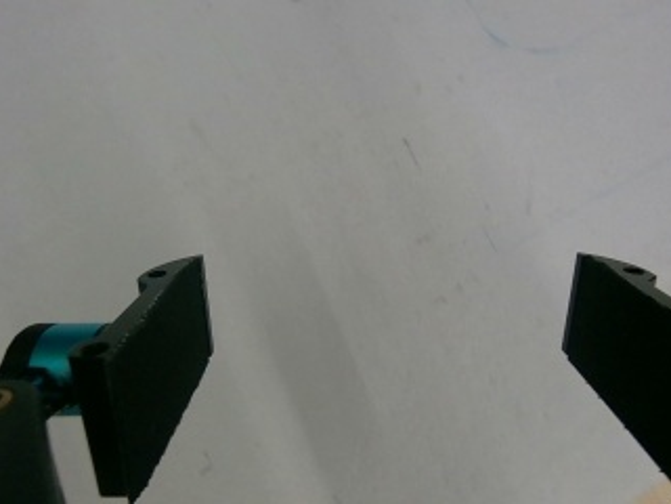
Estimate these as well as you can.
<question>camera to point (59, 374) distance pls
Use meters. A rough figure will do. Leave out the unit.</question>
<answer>0.07</answer>
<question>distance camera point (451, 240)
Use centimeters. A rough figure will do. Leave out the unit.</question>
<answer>20</answer>
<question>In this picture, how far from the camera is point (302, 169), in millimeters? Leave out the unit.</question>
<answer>201</answer>
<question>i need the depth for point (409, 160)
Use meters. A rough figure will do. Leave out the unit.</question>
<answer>0.21</answer>
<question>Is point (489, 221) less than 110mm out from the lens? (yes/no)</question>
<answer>no</answer>
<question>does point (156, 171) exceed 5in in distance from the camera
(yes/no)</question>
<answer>yes</answer>
